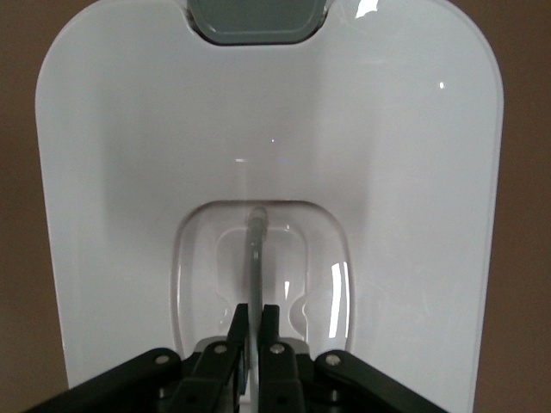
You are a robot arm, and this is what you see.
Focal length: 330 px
The camera's distance to point x=438, y=122 comes out to 16 cm.
The distance from point x=144, y=155 to point x=234, y=211 is 5 cm.
The image puts point x=60, y=33 at a depth of 17 cm.
In camera coordinates, point x=144, y=155 has a depth of 17 cm.
Along the camera's viewing axis, point x=109, y=73 is 16 cm out.
